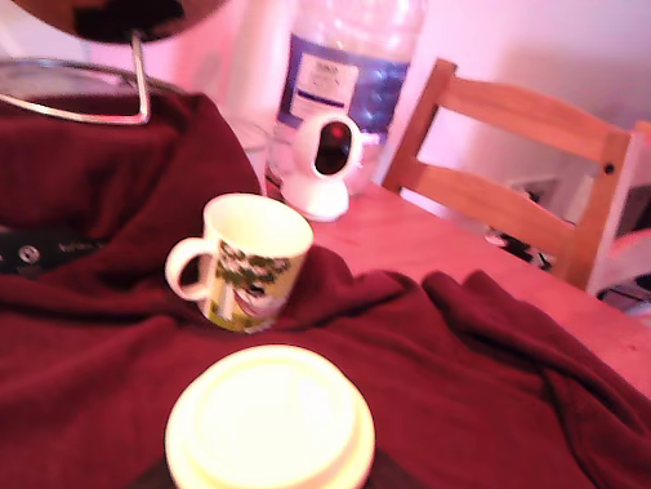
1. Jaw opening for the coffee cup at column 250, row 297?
That'd be about 8.2 centimetres.
